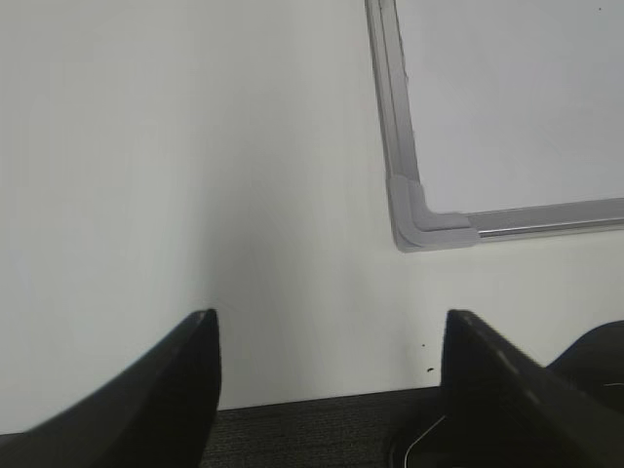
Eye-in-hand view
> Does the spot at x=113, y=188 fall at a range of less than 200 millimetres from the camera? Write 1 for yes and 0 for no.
0
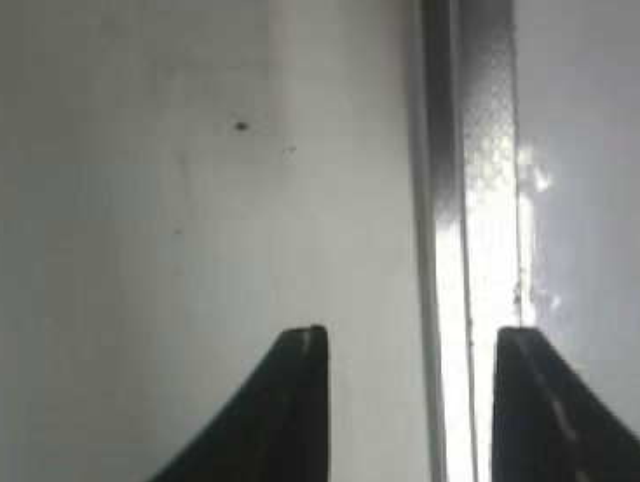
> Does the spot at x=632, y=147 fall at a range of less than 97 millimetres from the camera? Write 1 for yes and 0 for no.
0
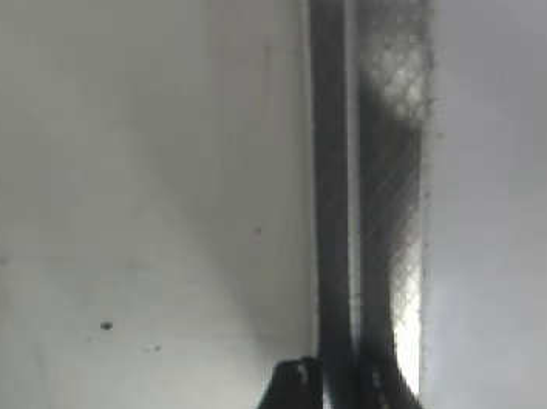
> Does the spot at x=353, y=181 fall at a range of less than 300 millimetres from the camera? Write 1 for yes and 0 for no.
1
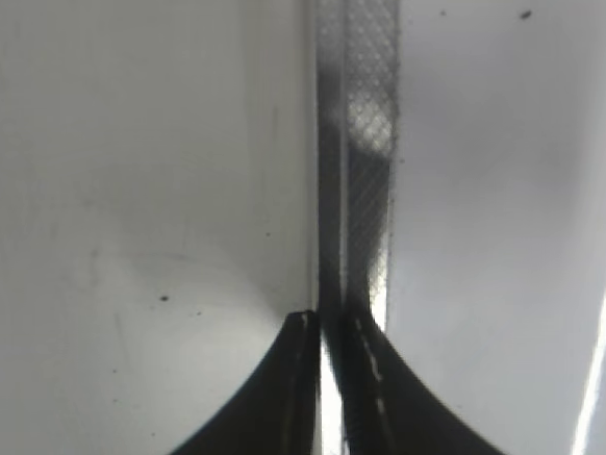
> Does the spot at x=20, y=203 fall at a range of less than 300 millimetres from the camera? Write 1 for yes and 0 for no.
1
